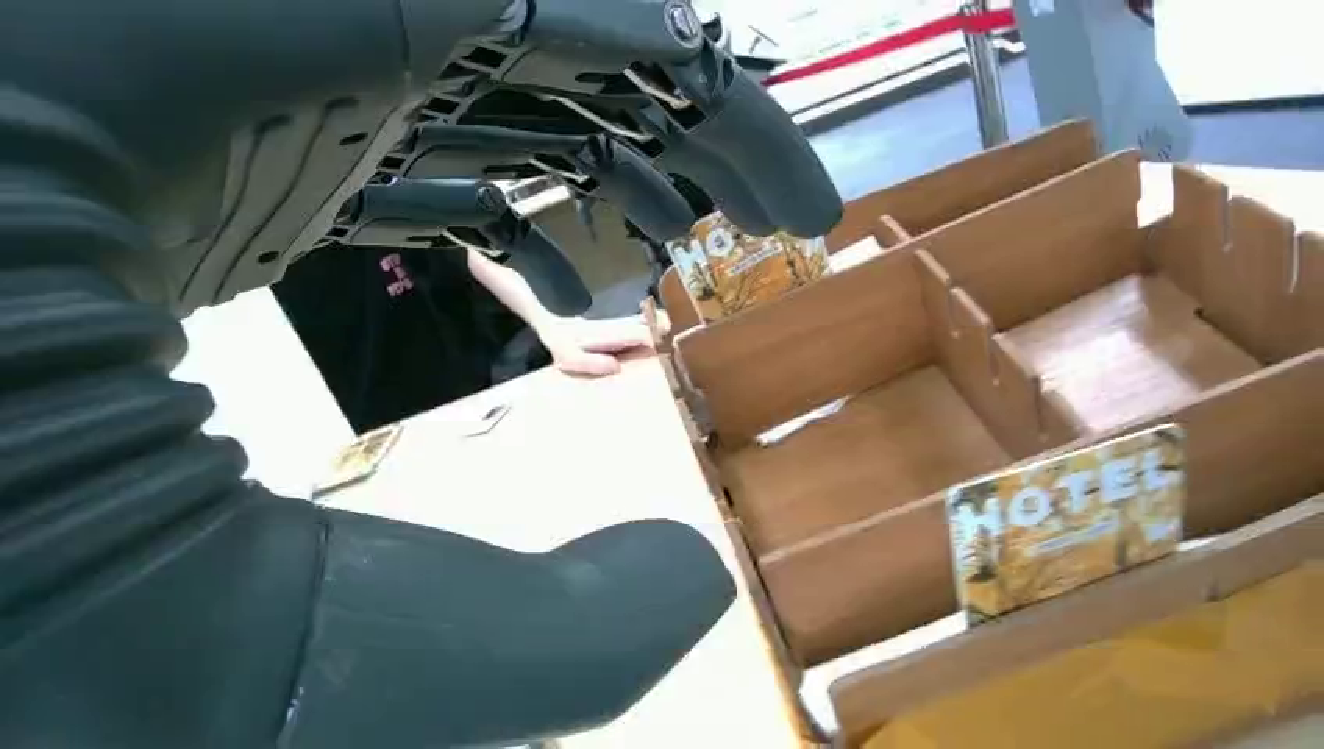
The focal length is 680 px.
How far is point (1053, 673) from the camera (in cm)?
17.0
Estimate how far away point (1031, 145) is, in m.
0.282
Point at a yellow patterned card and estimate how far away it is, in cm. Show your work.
Position in the image: (1059, 521)
Endpoints: (954, 559), (1183, 482)
Size in the image = √((1183 - 954)² + (559 - 482)²) = 242 px
Physical size ≈ 5.5 cm
Depth = focal length × physical size / size in the image = 680 × 5.5 / 242 = 15.5 cm
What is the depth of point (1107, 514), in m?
0.155
